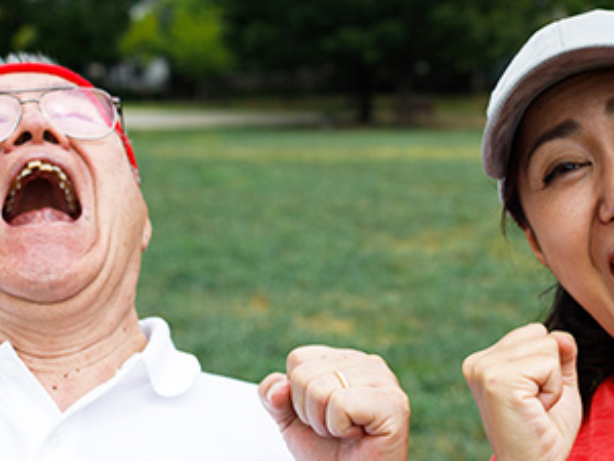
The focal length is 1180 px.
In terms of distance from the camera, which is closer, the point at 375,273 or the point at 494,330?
the point at 494,330

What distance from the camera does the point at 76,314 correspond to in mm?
2192

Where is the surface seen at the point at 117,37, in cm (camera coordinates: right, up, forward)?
(-841, 857, 5308)

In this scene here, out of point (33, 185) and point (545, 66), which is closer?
point (545, 66)

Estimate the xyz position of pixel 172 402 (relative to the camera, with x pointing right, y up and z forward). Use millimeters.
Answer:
(-243, -313, 2163)

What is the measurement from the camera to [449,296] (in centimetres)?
719

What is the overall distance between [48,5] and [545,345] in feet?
163

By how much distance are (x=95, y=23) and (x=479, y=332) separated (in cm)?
4659

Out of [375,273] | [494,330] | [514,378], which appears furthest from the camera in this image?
[375,273]

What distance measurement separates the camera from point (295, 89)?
5325cm

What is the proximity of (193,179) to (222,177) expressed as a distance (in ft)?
1.38

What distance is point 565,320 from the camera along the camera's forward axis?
7.44ft

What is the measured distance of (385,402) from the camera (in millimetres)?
1632

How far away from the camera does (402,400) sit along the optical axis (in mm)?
1663

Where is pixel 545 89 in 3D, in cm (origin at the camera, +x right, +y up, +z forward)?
(40, 24, 198)

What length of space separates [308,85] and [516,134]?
51562 millimetres

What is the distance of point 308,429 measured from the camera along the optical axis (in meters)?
1.78

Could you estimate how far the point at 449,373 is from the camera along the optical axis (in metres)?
5.31

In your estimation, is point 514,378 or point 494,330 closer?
point 514,378

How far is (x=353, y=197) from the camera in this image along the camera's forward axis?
13193mm

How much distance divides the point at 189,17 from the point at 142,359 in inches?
2332

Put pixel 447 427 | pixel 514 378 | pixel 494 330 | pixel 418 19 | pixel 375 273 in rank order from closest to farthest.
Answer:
pixel 514 378 < pixel 447 427 < pixel 494 330 < pixel 375 273 < pixel 418 19

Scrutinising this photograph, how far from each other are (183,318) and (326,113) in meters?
33.8
